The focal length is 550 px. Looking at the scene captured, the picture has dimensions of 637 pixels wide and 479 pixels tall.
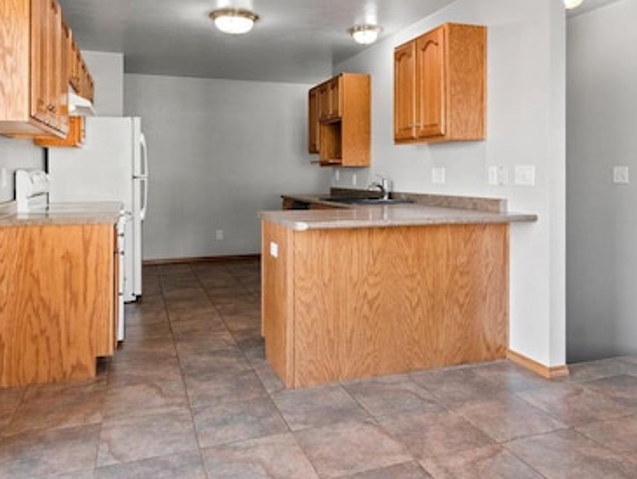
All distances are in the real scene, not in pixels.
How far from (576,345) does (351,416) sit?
2704mm

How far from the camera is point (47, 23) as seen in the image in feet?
8.80

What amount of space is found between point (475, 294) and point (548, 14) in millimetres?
1692

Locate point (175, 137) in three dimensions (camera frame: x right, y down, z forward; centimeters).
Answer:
(-184, -133, 705)

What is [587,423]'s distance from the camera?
2582 millimetres

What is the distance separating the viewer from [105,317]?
3.17m

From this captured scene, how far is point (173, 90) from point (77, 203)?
296 centimetres

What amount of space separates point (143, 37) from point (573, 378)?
446 centimetres

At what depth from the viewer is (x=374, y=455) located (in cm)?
233

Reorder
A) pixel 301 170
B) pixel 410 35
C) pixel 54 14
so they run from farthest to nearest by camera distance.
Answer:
1. pixel 301 170
2. pixel 410 35
3. pixel 54 14

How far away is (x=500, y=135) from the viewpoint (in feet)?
11.4

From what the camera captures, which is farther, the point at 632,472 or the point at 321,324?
the point at 321,324

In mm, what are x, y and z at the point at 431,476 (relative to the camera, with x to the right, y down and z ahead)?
(431, 884, 2155)

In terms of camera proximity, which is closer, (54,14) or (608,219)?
(54,14)

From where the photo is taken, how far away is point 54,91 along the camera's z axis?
290cm

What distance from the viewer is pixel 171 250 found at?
23.5 ft

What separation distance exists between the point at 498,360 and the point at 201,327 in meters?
2.13

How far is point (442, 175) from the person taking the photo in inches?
166

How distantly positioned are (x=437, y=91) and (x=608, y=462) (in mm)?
2338

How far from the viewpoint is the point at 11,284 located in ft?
9.88

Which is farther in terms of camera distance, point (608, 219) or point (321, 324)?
point (608, 219)

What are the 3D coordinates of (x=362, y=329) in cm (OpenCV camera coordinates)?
(25, 50, 317)

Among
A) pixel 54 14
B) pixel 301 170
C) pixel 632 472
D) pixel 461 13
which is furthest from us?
pixel 301 170
